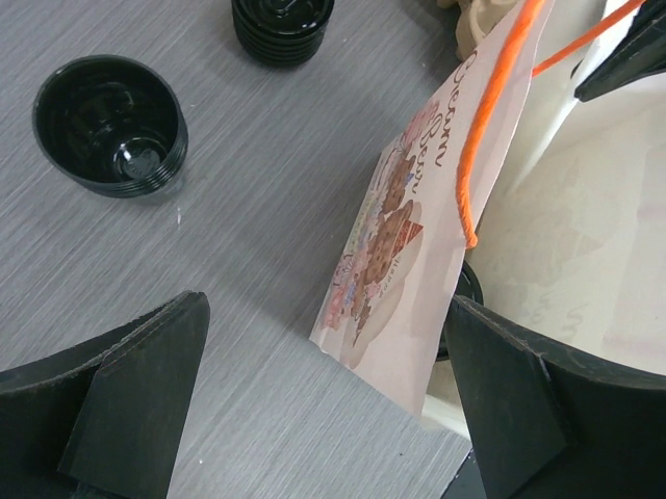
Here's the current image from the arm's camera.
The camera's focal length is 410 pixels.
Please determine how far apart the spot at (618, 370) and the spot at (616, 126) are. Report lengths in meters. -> 0.232 m
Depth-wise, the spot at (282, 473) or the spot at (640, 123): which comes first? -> the spot at (640, 123)
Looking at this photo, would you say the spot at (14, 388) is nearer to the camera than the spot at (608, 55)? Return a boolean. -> true
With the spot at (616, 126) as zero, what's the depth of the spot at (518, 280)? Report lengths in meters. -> 0.049 m
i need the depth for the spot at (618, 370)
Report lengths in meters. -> 0.080 m
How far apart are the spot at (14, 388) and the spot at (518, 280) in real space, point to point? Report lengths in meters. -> 0.301 m
